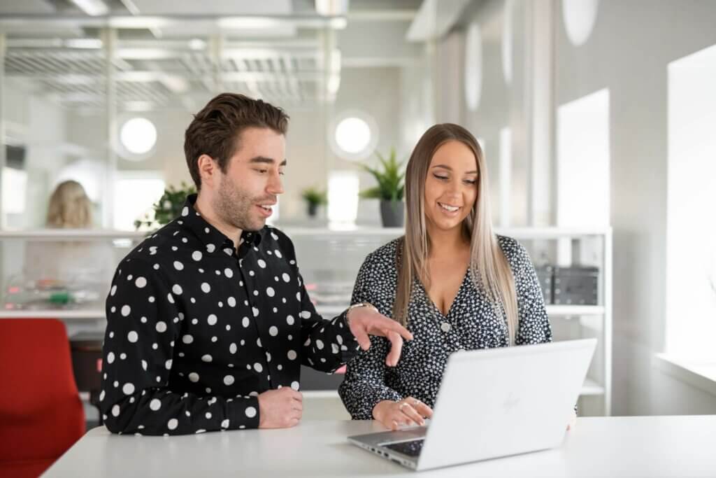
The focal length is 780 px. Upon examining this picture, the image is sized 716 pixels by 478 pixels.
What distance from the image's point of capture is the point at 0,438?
279 cm

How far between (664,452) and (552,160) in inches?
146

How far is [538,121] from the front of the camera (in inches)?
208

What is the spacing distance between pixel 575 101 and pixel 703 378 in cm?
218

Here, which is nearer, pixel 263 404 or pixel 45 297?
pixel 263 404

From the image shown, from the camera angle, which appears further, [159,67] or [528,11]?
[159,67]

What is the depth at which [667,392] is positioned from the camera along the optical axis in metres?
3.43

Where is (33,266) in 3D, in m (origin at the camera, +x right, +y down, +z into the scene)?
(-1.66, 0.14, 4.01)

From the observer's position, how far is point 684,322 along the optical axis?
3439mm

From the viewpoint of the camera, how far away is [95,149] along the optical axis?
7.54 metres

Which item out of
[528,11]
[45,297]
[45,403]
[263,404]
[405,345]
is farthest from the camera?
[528,11]

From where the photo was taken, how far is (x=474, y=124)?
306 inches

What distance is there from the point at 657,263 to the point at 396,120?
15.4ft

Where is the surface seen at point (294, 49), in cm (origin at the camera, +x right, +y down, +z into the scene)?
(-64, -191, 790)

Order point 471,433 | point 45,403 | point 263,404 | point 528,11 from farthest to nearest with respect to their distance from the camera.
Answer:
point 528,11 → point 45,403 → point 263,404 → point 471,433

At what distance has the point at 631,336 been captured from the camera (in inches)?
153

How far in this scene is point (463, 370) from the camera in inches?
53.6

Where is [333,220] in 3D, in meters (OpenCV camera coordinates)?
(-0.23, -0.18, 7.62)

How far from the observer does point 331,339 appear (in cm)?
191

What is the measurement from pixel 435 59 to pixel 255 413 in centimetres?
695

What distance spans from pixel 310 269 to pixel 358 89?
13.9 ft

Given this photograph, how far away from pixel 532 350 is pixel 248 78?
6.87 meters

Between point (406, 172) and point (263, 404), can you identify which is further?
point (406, 172)
